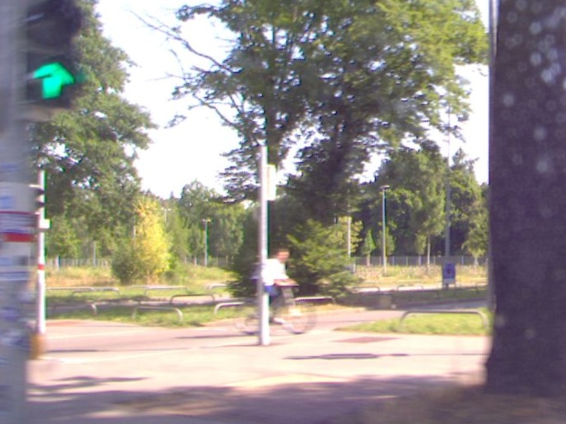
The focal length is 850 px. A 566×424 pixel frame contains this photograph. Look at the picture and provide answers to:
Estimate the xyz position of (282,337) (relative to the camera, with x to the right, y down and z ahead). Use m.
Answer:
(0.03, 2.37, 16.96)

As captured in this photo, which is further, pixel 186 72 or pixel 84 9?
pixel 186 72

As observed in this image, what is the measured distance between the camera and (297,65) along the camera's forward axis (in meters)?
26.1

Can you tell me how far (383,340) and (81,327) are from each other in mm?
8651

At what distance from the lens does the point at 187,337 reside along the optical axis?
17.8 m

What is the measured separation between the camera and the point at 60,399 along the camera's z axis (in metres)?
9.37

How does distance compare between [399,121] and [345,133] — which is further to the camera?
[399,121]

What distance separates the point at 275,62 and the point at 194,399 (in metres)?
19.9

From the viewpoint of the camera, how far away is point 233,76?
33.8m

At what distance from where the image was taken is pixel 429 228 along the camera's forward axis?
190 feet

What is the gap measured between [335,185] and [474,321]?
10.5 m

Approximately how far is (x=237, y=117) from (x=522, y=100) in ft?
72.7

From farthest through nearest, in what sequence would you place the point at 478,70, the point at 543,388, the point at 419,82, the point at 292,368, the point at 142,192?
the point at 142,192 > the point at 478,70 > the point at 419,82 > the point at 292,368 > the point at 543,388

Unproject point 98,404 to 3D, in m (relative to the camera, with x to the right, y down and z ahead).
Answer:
(-1.76, 1.83, 8.96)

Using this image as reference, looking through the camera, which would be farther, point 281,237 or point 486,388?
point 281,237

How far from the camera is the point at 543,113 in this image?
24.5ft

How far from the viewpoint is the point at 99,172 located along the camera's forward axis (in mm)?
48482

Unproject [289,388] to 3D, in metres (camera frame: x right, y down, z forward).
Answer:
(0.09, 1.90, 9.75)

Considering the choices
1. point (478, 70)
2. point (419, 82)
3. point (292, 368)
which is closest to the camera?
point (292, 368)

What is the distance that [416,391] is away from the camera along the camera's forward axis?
8736mm

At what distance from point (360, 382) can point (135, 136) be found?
43.3m

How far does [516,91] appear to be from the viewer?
754 centimetres

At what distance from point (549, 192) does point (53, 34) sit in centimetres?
457
